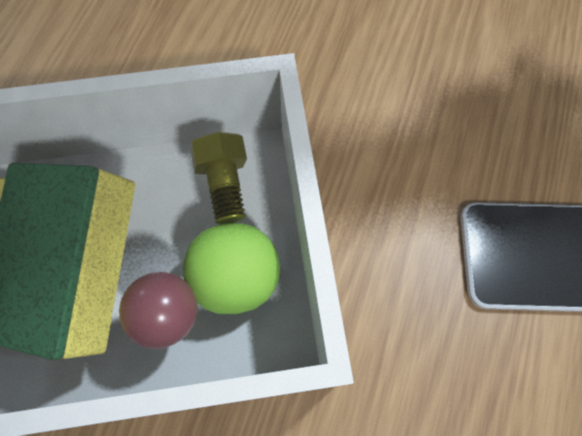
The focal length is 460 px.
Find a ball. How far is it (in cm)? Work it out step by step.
Location: (157, 310)
Endpoints: (119, 310), (196, 310)
Span in pixels = 196 - 119 = 77 px
Real span ≈ 4.1 cm
Distance from the camera = focal length × real span / span in pixels = 460 × 4.1 / 77 = 24.5 cm
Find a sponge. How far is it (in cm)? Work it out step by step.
Location: (60, 257)
Endpoints: (38, 356), (72, 165)
Span in pixels = √((72 - 38)² + (356 - 165)²) = 194 px
Real span ≈ 10.0 cm
Distance from the camera = focal length × real span / span in pixels = 460 × 10.0 / 194 = 23.7 cm
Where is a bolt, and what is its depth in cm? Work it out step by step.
Location: (221, 172)
Endpoints: (214, 133), (231, 221)
Span in pixels = √((231 - 214)² + (221 - 133)²) = 90 px
Real span ≈ 5.3 cm
Distance from the camera = focal length × real span / span in pixels = 460 × 5.3 / 90 = 27.1 cm
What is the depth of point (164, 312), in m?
0.24
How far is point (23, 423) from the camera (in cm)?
22.2
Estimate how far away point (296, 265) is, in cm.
32.1
